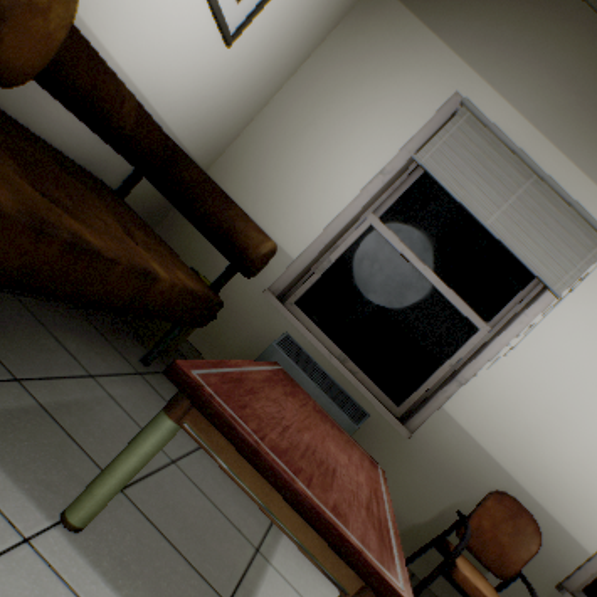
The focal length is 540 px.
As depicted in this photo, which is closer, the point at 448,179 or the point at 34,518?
the point at 34,518

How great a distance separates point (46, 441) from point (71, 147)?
1578 mm

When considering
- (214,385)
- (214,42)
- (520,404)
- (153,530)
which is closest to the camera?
(214,385)

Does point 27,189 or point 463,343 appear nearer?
point 27,189

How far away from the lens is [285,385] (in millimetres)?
2324

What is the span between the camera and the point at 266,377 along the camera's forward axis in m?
2.11

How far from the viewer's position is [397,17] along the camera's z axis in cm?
382

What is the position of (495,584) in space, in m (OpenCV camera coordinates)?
(1.29, 1.88, 3.30)

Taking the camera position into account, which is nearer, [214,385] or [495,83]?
[214,385]

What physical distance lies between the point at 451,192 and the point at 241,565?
265 centimetres

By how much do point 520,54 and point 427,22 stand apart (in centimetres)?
61

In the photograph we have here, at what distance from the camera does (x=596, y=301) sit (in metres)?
3.47

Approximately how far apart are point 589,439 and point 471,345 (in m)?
0.93

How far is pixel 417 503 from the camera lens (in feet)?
11.2

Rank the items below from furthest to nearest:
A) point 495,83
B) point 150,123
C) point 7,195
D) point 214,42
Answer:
point 495,83 → point 214,42 → point 150,123 → point 7,195

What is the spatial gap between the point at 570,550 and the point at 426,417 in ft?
4.08

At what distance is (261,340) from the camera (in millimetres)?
3667

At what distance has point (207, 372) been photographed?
1.40m

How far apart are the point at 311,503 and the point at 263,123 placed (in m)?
3.13

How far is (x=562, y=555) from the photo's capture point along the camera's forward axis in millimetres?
3281

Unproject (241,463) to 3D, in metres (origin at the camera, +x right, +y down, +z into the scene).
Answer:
(-0.14, 0.41, 1.26)

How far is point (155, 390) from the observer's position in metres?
2.67

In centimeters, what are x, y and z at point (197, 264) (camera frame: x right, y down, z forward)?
(-70, -20, 378)
